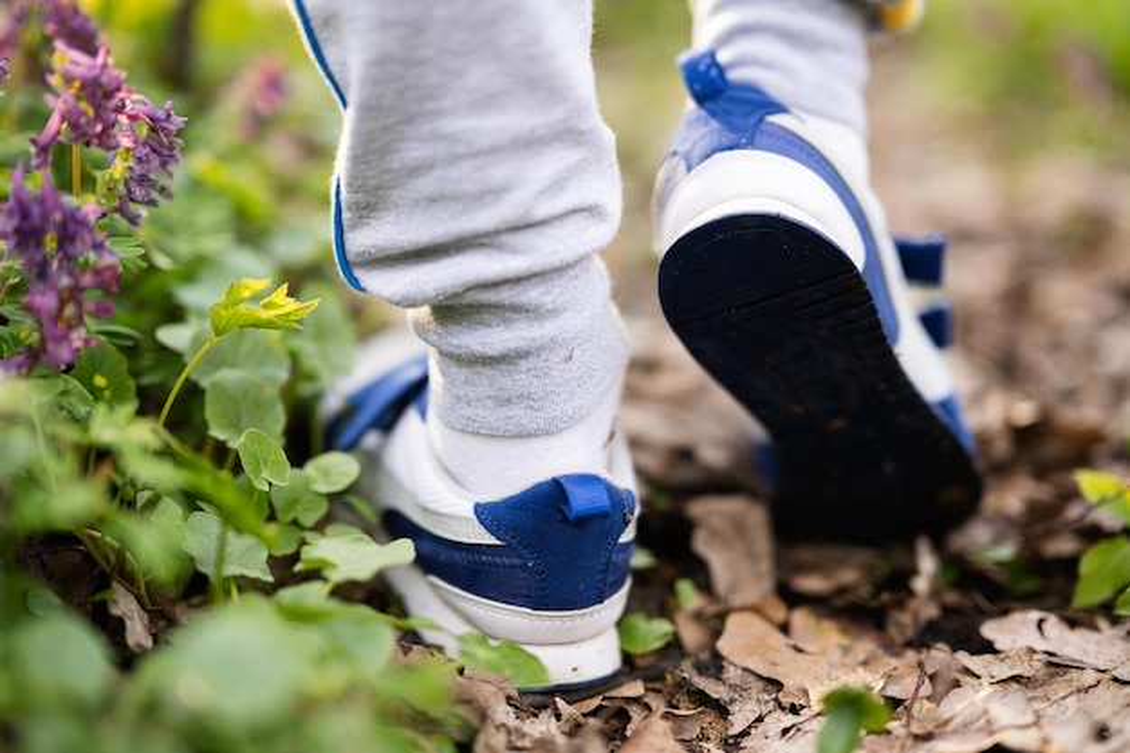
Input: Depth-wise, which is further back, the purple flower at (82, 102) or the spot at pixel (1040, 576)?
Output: I think the spot at pixel (1040, 576).
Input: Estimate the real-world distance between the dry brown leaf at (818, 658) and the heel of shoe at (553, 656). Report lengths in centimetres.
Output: They're about 7.5 cm apart.
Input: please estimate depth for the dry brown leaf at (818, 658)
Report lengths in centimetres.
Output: Approximately 44.1 cm.
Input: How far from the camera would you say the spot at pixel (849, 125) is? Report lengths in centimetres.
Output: Approximately 46.2 cm.
